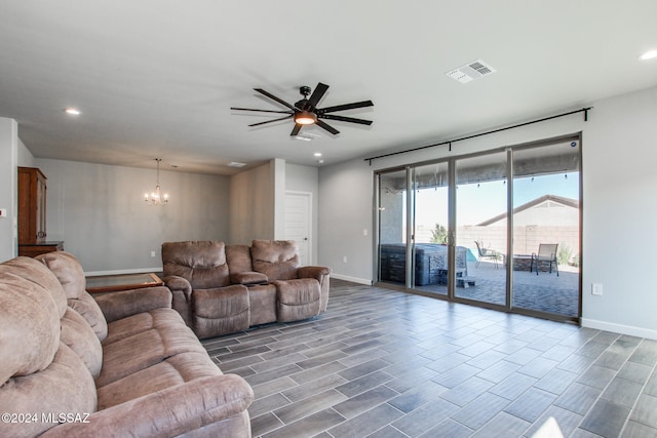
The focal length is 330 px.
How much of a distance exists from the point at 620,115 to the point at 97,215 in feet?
32.2

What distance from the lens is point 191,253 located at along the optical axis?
13.5ft

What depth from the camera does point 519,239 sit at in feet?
15.5

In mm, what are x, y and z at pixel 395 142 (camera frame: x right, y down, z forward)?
(1194, -1367, 5793)

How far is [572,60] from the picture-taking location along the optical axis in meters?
2.93

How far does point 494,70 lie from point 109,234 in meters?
8.66

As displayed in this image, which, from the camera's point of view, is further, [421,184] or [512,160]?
[421,184]

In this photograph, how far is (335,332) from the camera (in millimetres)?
3682

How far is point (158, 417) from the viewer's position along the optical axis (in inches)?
41.4

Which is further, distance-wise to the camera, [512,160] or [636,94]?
[512,160]

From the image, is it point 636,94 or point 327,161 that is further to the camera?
point 327,161

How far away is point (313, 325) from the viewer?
3.96m

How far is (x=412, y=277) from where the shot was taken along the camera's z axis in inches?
237

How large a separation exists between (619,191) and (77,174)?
996 cm

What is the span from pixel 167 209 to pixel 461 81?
25.8 feet

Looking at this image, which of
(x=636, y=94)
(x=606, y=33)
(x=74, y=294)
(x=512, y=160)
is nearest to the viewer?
(x=74, y=294)

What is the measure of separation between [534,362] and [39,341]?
343cm

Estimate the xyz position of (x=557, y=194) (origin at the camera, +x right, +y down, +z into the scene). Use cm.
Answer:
(307, -33, 437)

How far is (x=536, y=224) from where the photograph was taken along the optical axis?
4.57 metres

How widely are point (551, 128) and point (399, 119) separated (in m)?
1.96

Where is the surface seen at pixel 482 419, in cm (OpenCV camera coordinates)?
(98, 126, 206)

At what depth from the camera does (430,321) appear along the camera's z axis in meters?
4.13

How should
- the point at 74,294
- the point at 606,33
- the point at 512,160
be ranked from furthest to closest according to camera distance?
the point at 512,160, the point at 606,33, the point at 74,294
